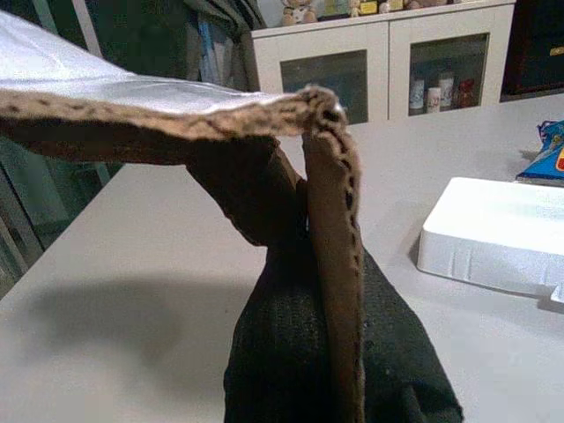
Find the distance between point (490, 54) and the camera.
96.6 centimetres

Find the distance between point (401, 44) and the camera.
92.0 centimetres

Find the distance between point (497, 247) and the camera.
21.6 centimetres

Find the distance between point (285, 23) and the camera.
107.9 centimetres

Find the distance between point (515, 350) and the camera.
18.6 centimetres

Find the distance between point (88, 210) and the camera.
45.0 centimetres

